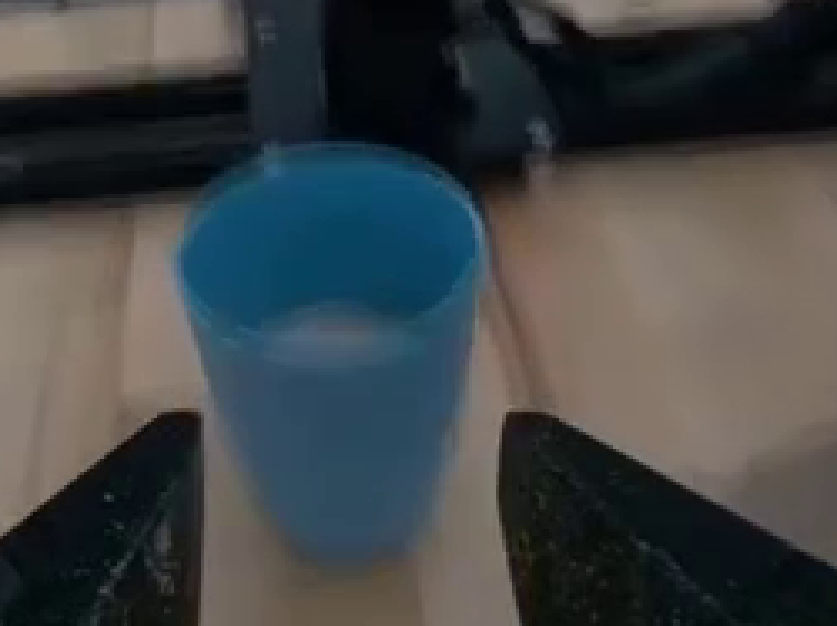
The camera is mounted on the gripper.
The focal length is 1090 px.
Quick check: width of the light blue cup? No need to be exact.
approx. 7 cm
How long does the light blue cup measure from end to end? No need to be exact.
approx. 10 cm
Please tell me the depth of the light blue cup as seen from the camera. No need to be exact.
approx. 29 cm
